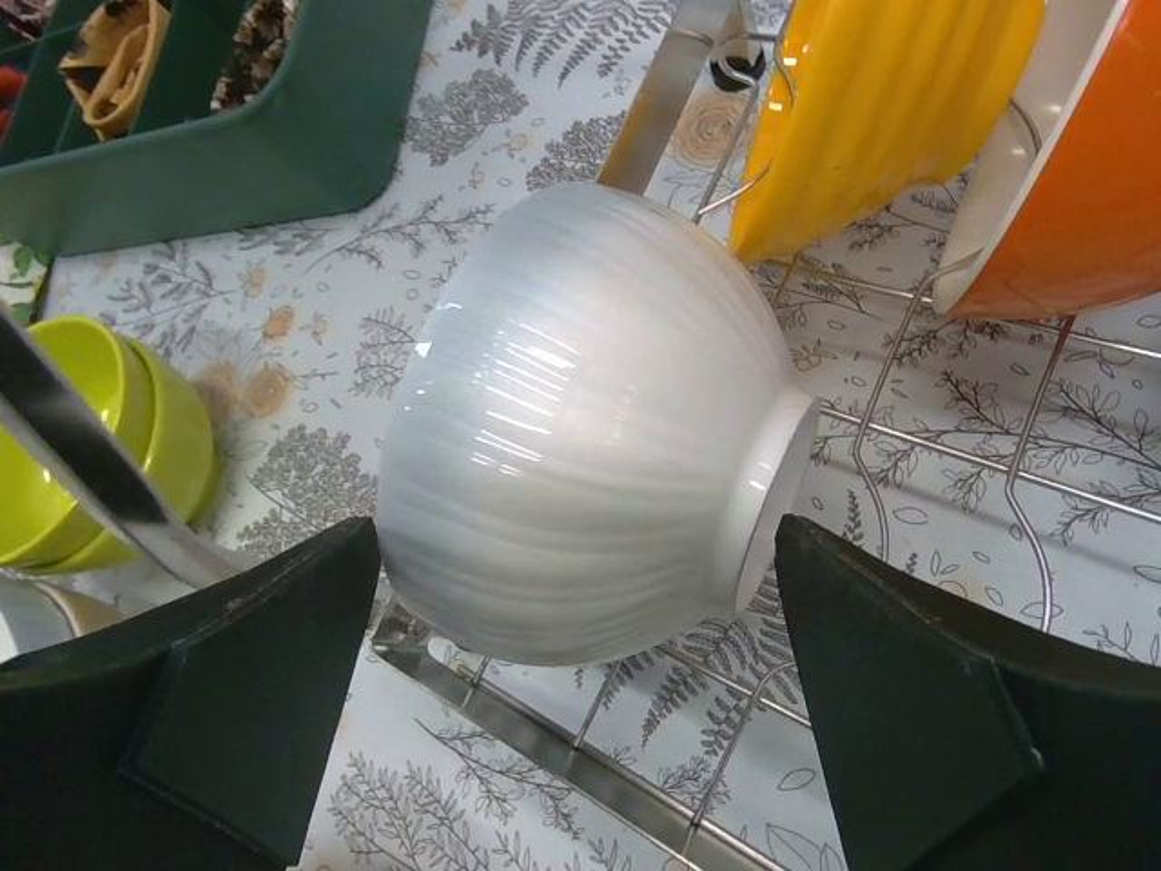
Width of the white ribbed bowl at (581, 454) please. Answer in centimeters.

Roughly 8 cm.

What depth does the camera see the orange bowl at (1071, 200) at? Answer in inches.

Roughly 5 in.

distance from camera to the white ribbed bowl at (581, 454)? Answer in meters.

Roughly 0.13 m.

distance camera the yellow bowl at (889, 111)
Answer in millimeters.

Roughly 150 mm.

